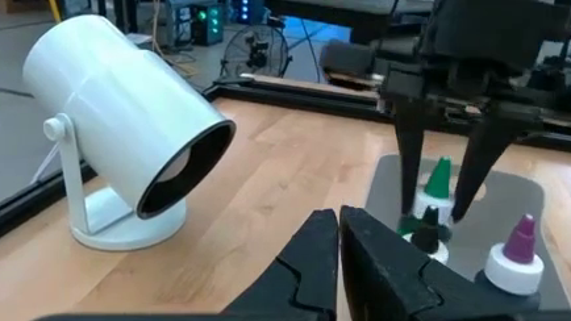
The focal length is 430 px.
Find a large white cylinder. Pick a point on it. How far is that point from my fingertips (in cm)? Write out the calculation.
Where the fingertips would meet: at (333, 219), depth: about 11.0 cm
Large white cylinder: at (154, 133), depth: about 31.7 cm
Ahead = object depth - fingertip depth = 31.7 - 11.0 = 20.7 cm
Right of the fingertips: about -11.4 cm
Down from the fingertips: about -2.7 cm
Total distance = sqrt(ahead^2 + right^2 + down^2) = sqrt(20.7^2 + (-11.4)^2 + (-2.7)^2) = 23.8 cm
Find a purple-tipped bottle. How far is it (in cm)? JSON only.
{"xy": [508, 276], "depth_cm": 22.8}
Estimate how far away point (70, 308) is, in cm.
30.8
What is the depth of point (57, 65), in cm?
33.2
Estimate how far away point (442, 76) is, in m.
0.259
